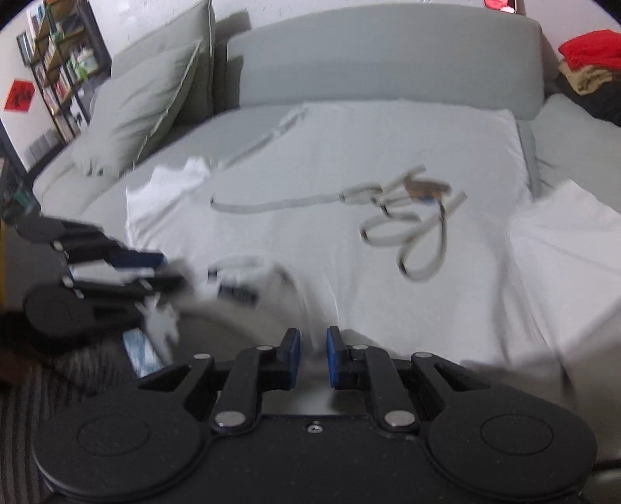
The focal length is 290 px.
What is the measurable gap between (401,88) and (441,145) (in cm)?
25.6

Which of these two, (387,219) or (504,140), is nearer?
(387,219)

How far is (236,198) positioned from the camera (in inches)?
12.36

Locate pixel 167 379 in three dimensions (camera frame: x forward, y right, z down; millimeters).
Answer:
(75, -46, 34)

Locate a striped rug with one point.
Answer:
(58, 388)

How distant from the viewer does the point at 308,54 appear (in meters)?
0.57

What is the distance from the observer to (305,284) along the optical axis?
19.5 cm

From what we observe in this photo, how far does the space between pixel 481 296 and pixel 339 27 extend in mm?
672

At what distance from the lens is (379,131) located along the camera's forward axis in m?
0.41

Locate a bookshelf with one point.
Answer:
(62,78)

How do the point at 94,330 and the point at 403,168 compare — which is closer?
the point at 94,330

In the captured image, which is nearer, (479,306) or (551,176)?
(479,306)

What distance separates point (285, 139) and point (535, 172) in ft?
1.28

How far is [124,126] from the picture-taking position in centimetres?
60.2

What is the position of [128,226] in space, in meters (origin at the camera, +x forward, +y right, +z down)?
(0.306, -0.237, -0.053)

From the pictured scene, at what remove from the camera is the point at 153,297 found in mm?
213

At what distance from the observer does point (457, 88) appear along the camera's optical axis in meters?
0.44

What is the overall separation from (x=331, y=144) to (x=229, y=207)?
0.624ft

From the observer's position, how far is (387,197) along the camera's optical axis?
0.26 meters
